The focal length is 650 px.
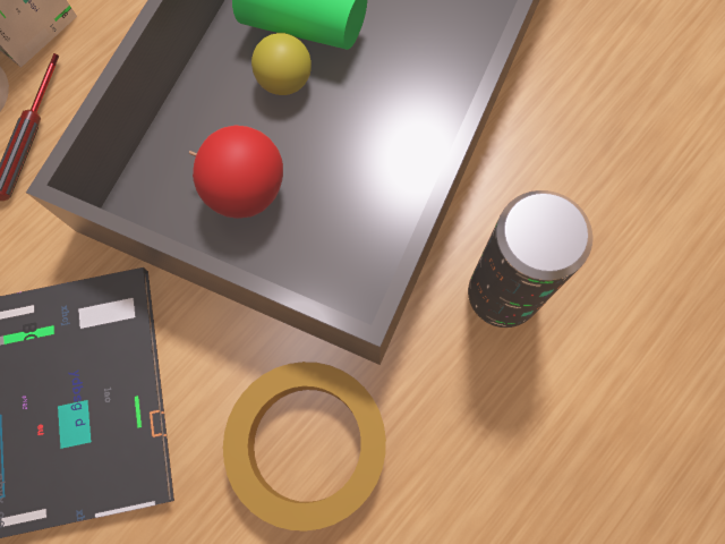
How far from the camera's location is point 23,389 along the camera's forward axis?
18.28 inches

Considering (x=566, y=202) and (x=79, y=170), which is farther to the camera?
(x=79, y=170)

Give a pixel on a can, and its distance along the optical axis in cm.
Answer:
[529,257], 35.5 cm

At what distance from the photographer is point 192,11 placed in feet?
1.721

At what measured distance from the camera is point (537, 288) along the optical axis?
0.372 meters

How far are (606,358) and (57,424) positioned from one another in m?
0.392

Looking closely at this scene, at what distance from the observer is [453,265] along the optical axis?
49.4 centimetres

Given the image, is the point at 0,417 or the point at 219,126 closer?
the point at 0,417

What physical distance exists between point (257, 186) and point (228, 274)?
74 millimetres

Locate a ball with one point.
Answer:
(281, 64)

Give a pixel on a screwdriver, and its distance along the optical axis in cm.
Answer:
(23, 138), 52.1 cm

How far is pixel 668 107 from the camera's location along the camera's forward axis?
0.528m

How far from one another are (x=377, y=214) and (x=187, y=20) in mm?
219

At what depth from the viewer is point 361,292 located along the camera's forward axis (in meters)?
0.487

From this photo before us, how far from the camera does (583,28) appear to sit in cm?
55.2

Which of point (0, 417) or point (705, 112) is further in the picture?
point (705, 112)

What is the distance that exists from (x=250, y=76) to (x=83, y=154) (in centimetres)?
15.4

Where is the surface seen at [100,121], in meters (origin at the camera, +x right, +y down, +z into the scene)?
(-0.188, -0.108, 0.468)

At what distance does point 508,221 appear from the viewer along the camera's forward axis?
0.361 m

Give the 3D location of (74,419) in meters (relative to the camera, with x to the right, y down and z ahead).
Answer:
(-0.202, 0.103, 0.457)
